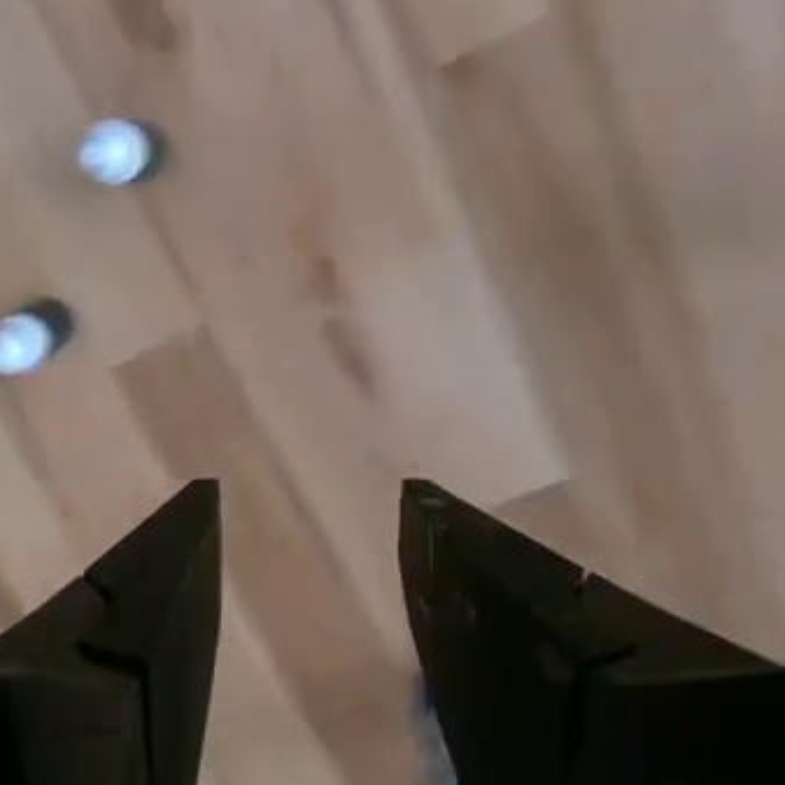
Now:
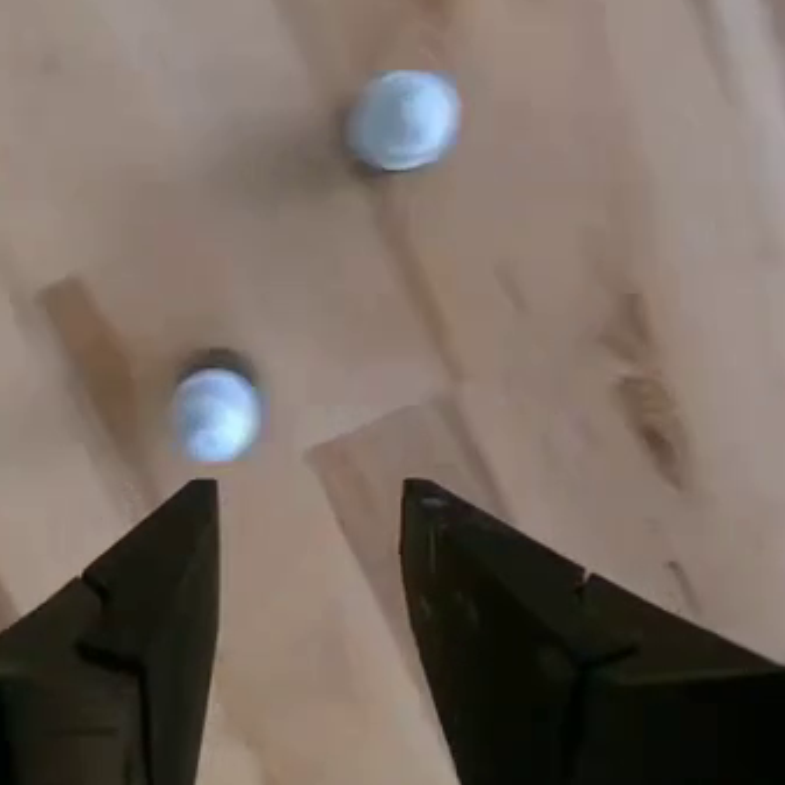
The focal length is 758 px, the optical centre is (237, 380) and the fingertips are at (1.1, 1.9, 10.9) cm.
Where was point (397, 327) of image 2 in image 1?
[163, 283]
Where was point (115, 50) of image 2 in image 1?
out of view
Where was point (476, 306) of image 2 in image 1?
[217, 268]
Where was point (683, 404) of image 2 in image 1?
[374, 339]
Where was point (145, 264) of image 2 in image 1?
out of view
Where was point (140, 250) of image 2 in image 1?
out of view
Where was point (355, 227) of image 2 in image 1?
[126, 215]
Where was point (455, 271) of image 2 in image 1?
[199, 244]
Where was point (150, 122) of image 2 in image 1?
out of view
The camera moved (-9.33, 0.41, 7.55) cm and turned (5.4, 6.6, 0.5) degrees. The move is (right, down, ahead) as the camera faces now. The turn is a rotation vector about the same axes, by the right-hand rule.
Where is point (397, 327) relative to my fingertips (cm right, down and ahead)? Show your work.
In image 1: (163, 283)
Lens distortion: small
Corrected for the turn = (163, 283) rotated by (-5.4, -6.6, -0.5) degrees = (74, 355)
Disparity in x = 74 - 397 = -323 px
Pixels from centre = 74 - 237 = -163 px
Depth = (focal length * move right - pixels from centre * move ahead) / disparity = (758 * (-9.33) - (-163) * 7.55) / (-323) = (-7072.14 - (-1230.65)) / (-323) = -5841.49 / (-323) = 18.1 cm
Right of the camera = (x - centre x) * depth / focal length = (397 - 237) * 18.1 / 758 = 3.8 cm
Down from the camera = (y - centre y) * depth / focal length = (327 - 380) * 18.1 / 758 = -1.3 cm
Offset = (right, down, depth) - fingertips = (3.8, -1.3, 18.1) - (1.1, 1.9, 10.9) = (2.7, -3.2, 7.2) cm
If I closed now, would that point be between the fingertips? no
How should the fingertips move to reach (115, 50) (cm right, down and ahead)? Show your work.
In image 1: out of view, so can't triangulate
Depth by eye ~ 17.0 cm
Right of the camera = (x - centre x) * depth / focal length = (115 - 237) * 17.0 / 758 = -2.7 cm
Down from the camera = (y - centre y) * depth / focal length = (50 - 380) * 17.0 / 758 = -7.4 cm
Offset = (right, down, depth) - fingertips = (-2.7, -7.4, 17.0) - (1.1, 1.9, 10.9) = (-3.8, -9.3, 6.1) cm
If I closed now, would that point be between the fingertips? no
